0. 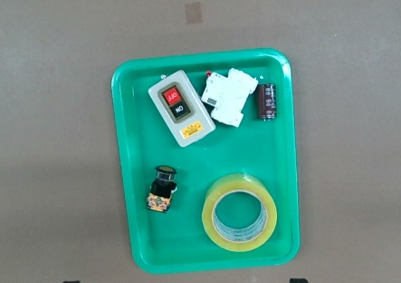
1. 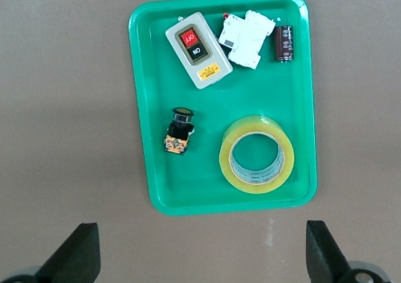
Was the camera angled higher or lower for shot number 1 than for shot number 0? lower
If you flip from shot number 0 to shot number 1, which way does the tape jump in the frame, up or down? up
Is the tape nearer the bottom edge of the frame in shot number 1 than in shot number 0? no
